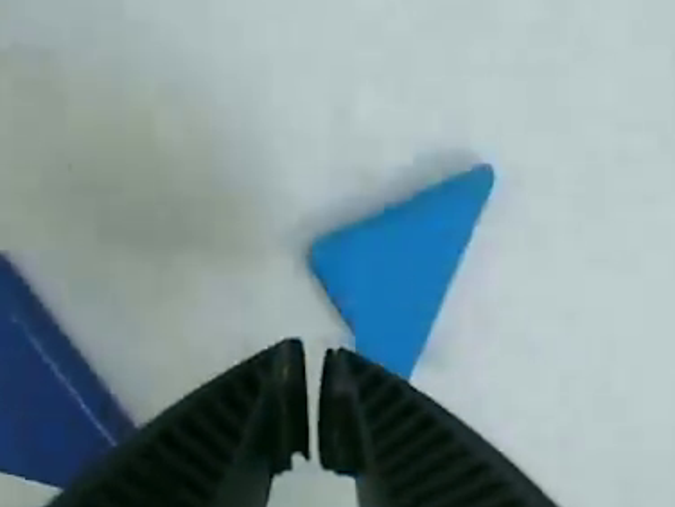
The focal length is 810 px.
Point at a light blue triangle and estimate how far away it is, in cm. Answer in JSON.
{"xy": [401, 259], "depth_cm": 13.8}
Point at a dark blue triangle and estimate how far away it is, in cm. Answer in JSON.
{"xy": [22, 383], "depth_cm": 15.1}
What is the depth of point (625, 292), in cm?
14.2
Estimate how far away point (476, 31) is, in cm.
12.3
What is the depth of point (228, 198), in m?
0.139
